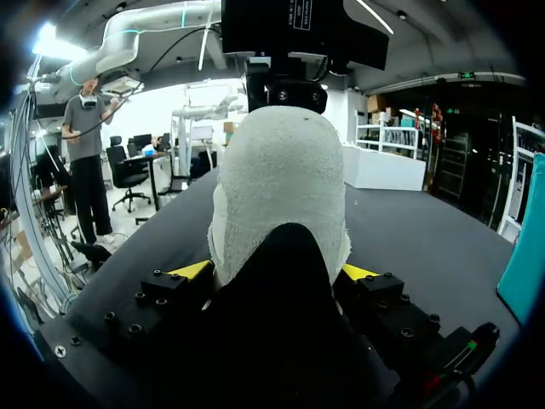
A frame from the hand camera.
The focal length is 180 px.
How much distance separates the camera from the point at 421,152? approximately 237.7 centimeters
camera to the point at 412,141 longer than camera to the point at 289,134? yes
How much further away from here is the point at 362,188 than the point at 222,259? approximately 34.3 centimeters
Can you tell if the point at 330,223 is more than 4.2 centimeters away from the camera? yes
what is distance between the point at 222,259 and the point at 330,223 approximately 5.4 centimeters
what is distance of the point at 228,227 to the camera approximately 7.8 centimeters
